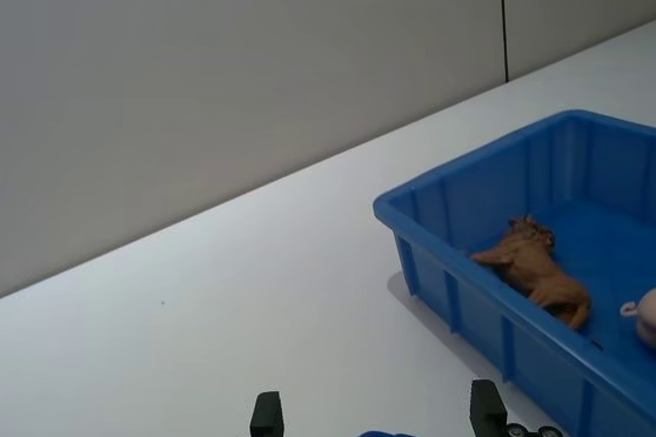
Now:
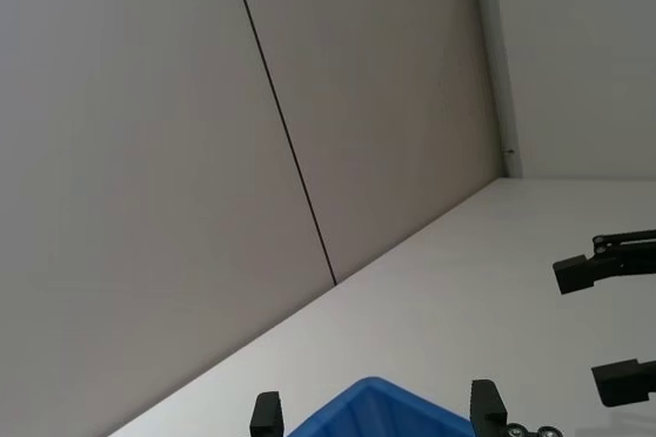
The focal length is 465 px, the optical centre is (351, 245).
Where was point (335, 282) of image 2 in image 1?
[507, 79]
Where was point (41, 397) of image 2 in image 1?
[250, 121]
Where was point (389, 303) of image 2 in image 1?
[569, 97]
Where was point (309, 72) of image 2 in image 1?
out of view
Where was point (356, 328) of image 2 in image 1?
[531, 113]
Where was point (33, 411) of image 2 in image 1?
[243, 132]
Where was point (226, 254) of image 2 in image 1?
[413, 22]
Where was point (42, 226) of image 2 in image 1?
out of view
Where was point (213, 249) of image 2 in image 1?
[402, 14]
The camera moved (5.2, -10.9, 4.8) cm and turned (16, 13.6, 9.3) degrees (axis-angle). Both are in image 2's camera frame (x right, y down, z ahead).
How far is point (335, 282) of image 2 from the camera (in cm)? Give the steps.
Same point in image 1: (507, 79)
Lens distortion: small
With the camera's turn undone = (507, 79) rotated by (-16, -13.6, -9.3) degrees = (370, 207)
Shift in y = 207 - 282 = -75 px
Pixels from centre = 207 - 245 = -38 px
Depth = (focal length * move down - pixels from centre * move ahead) / shift = (465 * (-10.9) - (-38) * 4.8) / (-75) = (-5068.5 - (-182.4)) / (-75) = -4886.1 / (-75) = 65.1 cm
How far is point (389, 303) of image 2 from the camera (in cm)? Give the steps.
Same point in image 1: (569, 97)
Lens distortion: small
With the camera's turn undone = (569, 97) rotated by (-16, -13.6, -9.3) degrees = (425, 216)
Shift in y = 216 - 303 = -87 px
Pixels from centre = 216 - 245 = -29 px
Depth = (focal length * move down - pixels from centre * move ahead) / shift = (465 * (-10.9) - (-29) * 4.8) / (-87) = (-5068.5 - (-139.2)) / (-87) = -4929.3 / (-87) = 56.7 cm
